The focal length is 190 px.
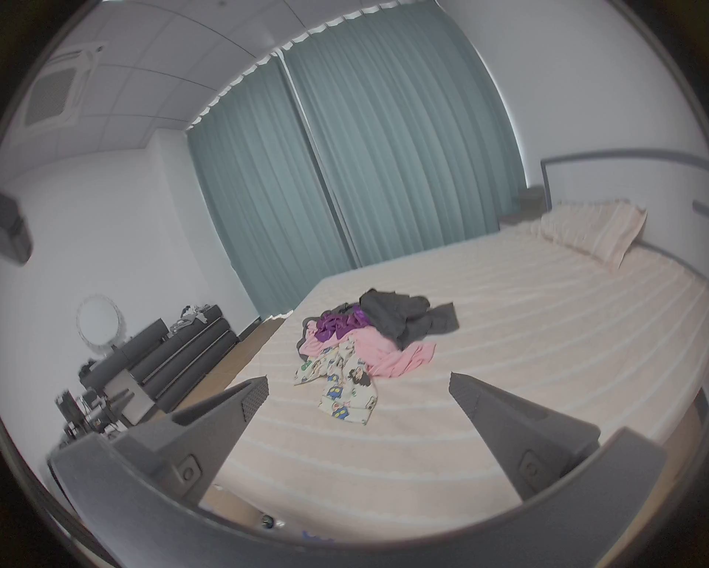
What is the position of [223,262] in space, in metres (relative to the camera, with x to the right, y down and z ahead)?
(-1.636, -0.271, 2.113)

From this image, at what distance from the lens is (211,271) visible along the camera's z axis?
193.6 cm

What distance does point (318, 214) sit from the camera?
175.4 cm

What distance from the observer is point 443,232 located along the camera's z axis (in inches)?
61.54

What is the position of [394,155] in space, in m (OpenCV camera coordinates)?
(0.337, -1.071, 1.396)

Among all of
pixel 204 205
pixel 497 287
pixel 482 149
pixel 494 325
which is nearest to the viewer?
pixel 494 325

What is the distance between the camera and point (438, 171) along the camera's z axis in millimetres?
1371

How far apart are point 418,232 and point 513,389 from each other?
1.511m

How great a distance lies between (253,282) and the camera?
228.5 cm

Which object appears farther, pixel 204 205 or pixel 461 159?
pixel 204 205

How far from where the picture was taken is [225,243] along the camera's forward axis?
83.62 inches

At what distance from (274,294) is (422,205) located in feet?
6.376

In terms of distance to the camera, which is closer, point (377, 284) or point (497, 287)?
point (497, 287)

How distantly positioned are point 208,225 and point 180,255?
0.511 meters

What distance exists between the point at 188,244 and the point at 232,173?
0.933 metres

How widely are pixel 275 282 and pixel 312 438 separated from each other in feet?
6.803

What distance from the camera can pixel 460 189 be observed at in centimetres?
138.9

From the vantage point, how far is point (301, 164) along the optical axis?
158.1cm

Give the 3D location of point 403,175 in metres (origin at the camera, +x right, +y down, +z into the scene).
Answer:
(0.417, -0.909, 1.453)

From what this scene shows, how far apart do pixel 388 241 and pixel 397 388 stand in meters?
1.454

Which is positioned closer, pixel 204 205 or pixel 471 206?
pixel 471 206

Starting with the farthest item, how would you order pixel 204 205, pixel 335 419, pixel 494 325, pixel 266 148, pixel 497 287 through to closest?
pixel 204 205, pixel 266 148, pixel 497 287, pixel 494 325, pixel 335 419

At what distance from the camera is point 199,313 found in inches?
67.49
